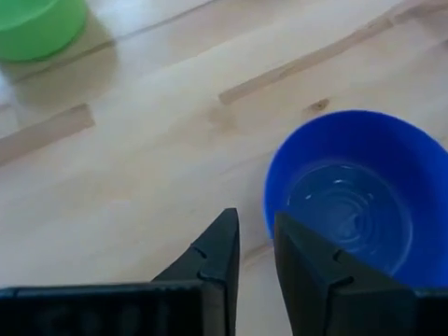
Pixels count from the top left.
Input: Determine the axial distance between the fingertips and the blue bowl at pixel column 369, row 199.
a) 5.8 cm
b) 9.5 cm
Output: b) 9.5 cm
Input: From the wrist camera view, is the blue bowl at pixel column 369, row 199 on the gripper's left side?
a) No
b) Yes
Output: a) No
